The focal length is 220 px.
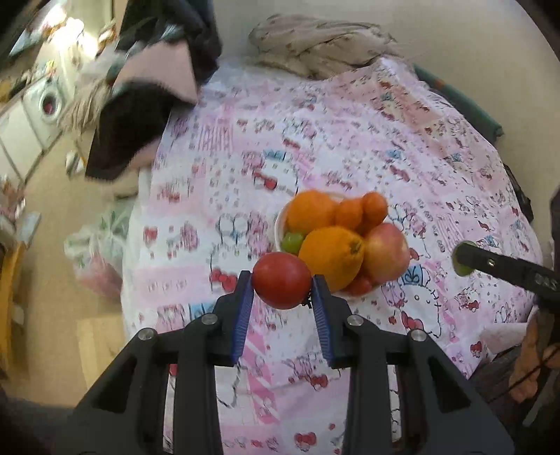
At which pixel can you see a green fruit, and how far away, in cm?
(291,241), 29.7 cm

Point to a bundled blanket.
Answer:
[322, 45]

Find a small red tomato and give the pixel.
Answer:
(358, 285)

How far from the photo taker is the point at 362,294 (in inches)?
10.38

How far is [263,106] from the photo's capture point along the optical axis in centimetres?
57.3

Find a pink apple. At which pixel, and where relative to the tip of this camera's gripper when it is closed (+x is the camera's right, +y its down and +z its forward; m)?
(386,252), offset (0.131, 0.000, 0.113)

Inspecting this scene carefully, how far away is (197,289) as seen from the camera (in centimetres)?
26.1

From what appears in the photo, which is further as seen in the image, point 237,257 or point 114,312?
point 114,312

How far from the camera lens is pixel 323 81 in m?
0.782

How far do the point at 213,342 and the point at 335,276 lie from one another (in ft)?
0.602

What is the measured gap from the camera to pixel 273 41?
0.795m

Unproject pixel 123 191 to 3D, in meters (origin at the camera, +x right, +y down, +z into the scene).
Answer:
(-0.731, -0.152, 0.795)

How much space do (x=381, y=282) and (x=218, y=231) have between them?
25.4cm

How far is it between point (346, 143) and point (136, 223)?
0.514m

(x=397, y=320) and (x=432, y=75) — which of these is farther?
(x=432, y=75)

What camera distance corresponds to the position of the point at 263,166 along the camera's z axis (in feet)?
1.403

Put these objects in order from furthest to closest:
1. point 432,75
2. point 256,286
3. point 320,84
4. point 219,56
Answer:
1. point 219,56
2. point 432,75
3. point 320,84
4. point 256,286

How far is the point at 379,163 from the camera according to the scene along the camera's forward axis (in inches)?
18.76

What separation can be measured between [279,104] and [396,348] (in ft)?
2.273

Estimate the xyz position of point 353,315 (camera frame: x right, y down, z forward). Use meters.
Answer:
(0.030, 0.038, 0.080)

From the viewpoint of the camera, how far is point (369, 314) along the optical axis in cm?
27.9

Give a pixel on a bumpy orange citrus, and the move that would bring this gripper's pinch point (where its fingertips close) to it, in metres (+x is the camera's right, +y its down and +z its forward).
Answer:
(330, 257), offset (0.053, 0.001, 0.096)

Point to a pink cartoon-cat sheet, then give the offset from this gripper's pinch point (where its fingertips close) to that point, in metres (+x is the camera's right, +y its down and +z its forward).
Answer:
[349,140], offset (0.184, -0.260, 0.397)
